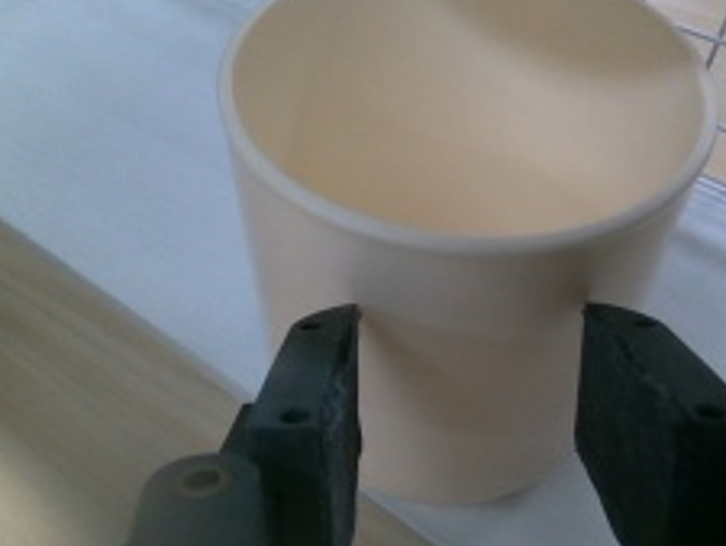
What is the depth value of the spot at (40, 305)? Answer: I'd estimate 22.5 cm.
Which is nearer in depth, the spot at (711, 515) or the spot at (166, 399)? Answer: Going with the spot at (711, 515).
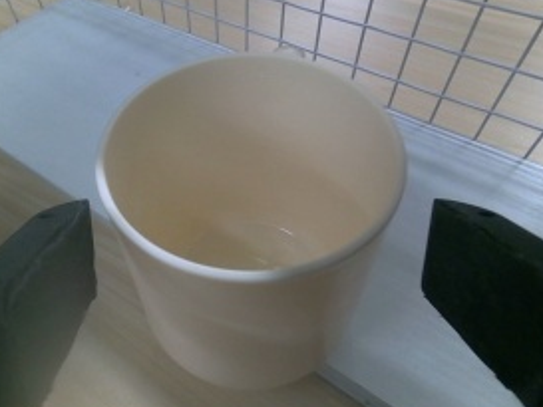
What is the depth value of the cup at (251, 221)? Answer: I'd estimate 19.3 cm.
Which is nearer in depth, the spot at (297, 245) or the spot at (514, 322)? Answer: Going with the spot at (514, 322).
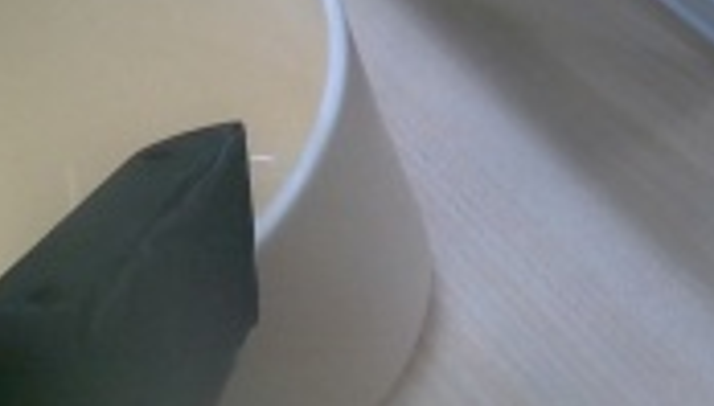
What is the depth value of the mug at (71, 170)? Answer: I'd estimate 19.0 cm.
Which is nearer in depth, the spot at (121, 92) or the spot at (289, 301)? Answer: Going with the spot at (289, 301).
